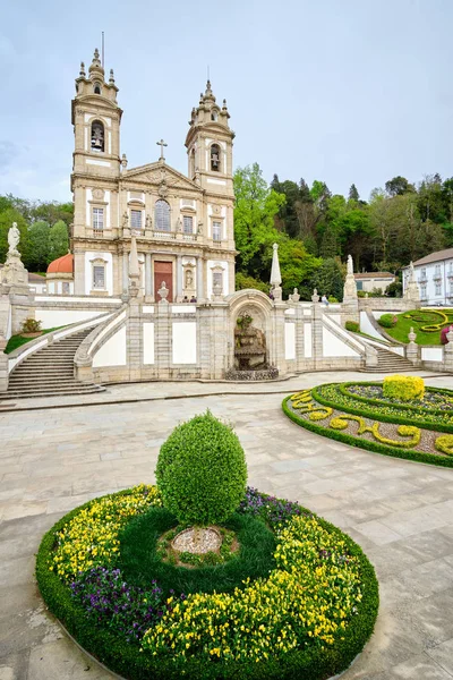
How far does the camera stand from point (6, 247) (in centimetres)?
5869

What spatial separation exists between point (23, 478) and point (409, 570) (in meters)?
7.11

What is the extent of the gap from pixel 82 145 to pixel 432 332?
1444 inches

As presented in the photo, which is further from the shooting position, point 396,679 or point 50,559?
point 50,559

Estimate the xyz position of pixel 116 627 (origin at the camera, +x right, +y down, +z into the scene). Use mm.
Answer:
(-1026, 2669, 3434)

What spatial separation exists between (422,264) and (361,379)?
48.3 metres

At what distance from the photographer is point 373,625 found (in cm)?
355

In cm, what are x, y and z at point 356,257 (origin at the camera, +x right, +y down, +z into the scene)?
(2545, -1612, 7250)

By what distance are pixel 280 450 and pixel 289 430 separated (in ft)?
6.67

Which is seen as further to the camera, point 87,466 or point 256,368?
point 256,368

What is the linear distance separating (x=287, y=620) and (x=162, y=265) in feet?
118

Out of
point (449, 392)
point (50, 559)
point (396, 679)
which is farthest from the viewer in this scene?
point (449, 392)

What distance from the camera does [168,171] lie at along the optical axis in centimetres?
3862

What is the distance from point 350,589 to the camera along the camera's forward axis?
3816 mm

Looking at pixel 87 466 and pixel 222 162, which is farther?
pixel 222 162

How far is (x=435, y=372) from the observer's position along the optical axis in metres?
26.0

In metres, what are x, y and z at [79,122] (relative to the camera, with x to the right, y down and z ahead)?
(-14.26, -21.08, 35.91)

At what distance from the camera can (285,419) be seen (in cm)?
1261

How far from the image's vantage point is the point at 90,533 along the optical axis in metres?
4.96

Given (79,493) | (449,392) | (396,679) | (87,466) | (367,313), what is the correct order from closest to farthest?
(396,679) < (79,493) < (87,466) < (449,392) < (367,313)

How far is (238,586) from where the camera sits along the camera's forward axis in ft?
12.9

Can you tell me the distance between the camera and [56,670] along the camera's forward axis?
323cm

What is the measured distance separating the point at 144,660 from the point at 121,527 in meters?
2.19
